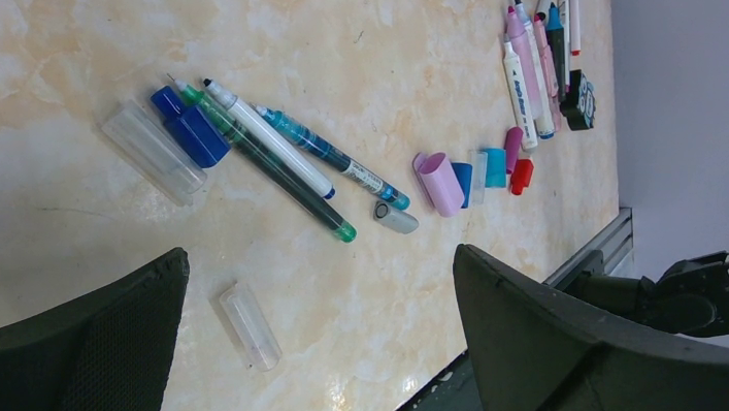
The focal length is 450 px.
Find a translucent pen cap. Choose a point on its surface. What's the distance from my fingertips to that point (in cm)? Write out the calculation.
Where the fingertips would meet: at (323, 256), depth ≈ 14.9 cm
Translucent pen cap: at (163, 162), depth ≈ 16.5 cm
Ahead = object depth − fingertip depth = 16.5 − 14.9 = 1.6 cm
Right of the fingertips ≈ -5.9 cm
Down from the fingertips ≈ -3.2 cm
Distance = √(ahead² + right² + down²) = √(1.6² + (-5.9)² + (-3.2)²) = 6.9 cm
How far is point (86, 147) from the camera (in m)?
0.152
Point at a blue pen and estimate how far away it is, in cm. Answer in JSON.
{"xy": [290, 128], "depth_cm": 20.7}
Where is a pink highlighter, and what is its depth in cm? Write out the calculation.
Position in the image: (515, 25)
Edges: (509, 6), (540, 117)
Size in the image = √((540 − 509)² + (117 − 6)²) = 115 px
Real size ≈ 10.4 cm
Distance from the camera = focal length × real size / size in the image = 450 × 10.4 / 115 = 40.7 cm
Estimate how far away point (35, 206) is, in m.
0.142
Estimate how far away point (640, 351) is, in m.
0.063
